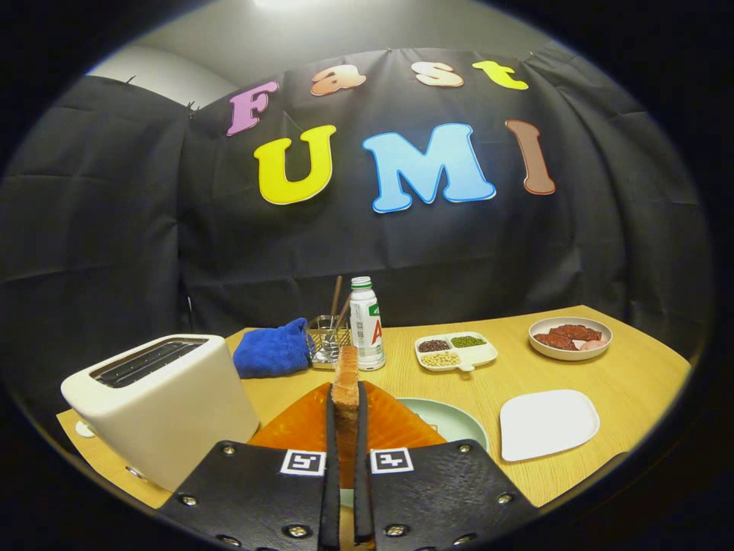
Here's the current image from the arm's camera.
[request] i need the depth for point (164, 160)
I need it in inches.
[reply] 29.7 in
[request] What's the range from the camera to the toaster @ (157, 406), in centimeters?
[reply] 11.7 cm
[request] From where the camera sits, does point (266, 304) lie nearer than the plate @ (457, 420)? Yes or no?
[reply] no
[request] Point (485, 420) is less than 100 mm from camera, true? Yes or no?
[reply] no
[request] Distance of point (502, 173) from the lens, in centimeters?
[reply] 60.4 cm
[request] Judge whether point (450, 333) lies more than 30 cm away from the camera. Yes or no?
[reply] yes
